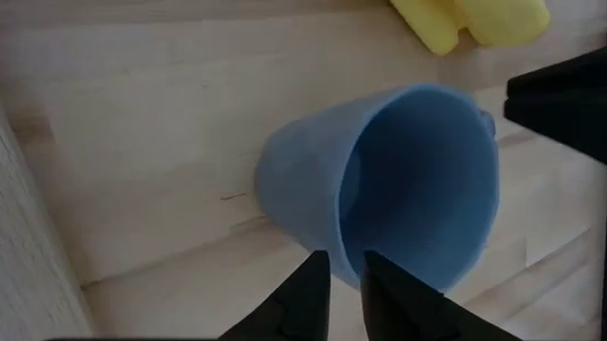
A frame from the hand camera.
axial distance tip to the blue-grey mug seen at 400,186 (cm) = 9.7
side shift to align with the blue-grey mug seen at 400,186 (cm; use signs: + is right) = +3.8
